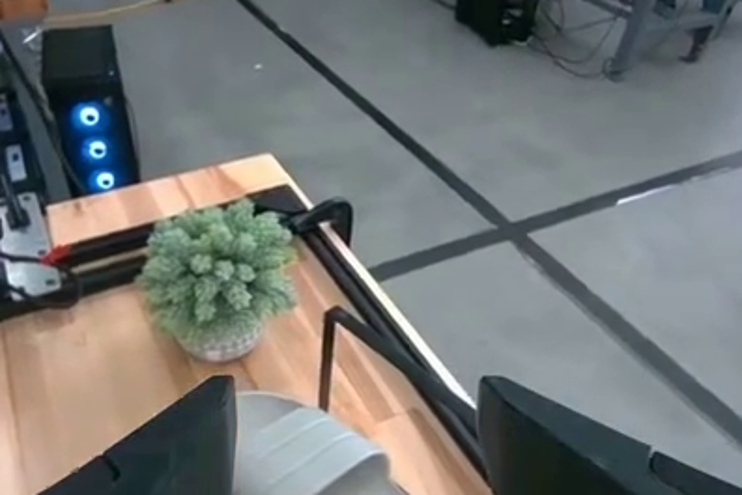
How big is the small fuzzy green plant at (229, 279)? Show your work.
Real size ≈ 13.8 cm
Opposite edges: (146, 301), (294, 263)
Apparent size = √((294 - 146)² + (301 - 263)²) = 153 px
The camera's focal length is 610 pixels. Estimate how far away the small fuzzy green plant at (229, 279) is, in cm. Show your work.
Distance from the camera = focal length · real size / apparent size = 610 · 13.8 / 153 = 55.0 cm
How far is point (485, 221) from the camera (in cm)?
225.6
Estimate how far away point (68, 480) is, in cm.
6.6
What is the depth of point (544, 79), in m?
3.14
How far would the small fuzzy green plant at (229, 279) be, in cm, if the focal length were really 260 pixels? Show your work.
Distance from the camera = focal length · real size / apparent size = 260 · 13.8 / 153 = 23.5 cm
